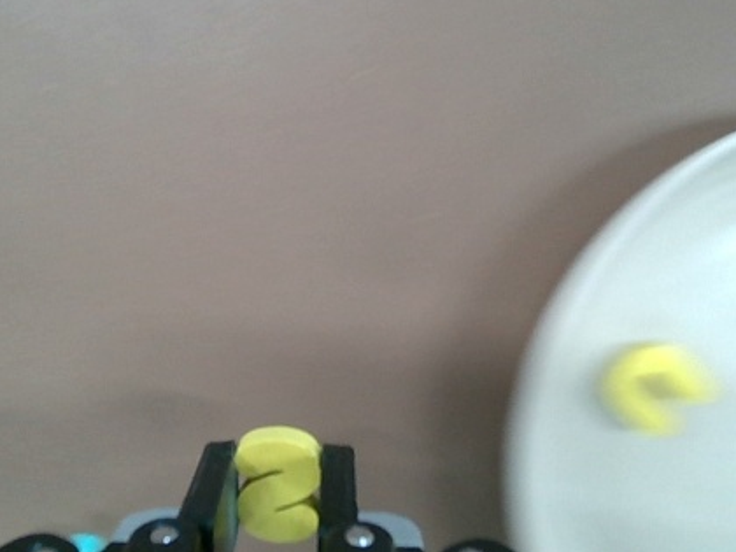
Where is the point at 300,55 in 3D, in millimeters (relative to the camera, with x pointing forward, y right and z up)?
(194, -20, 65)

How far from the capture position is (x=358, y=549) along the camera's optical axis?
0.383 ft

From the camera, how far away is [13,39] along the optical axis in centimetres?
18.7

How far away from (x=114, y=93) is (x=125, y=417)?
0.321ft

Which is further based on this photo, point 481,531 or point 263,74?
point 481,531

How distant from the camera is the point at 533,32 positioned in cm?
19.8

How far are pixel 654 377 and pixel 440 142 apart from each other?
0.094 m

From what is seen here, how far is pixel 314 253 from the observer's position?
203 mm

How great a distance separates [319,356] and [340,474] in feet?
0.213

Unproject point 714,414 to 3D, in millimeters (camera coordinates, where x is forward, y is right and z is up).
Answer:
(213, 104, -42)

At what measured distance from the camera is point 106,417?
20.5 cm

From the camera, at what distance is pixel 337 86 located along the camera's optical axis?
0.644ft

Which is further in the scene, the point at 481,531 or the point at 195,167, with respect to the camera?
the point at 481,531

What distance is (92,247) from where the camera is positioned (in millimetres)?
197

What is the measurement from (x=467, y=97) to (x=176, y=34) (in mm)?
87

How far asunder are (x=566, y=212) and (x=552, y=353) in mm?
43

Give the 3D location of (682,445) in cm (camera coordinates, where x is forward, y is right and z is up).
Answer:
(21.4, 9.5, -5.1)

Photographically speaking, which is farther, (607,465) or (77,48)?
(607,465)

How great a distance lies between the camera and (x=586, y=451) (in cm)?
21.0

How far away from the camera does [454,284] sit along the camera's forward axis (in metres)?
0.207

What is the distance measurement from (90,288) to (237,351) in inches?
1.89
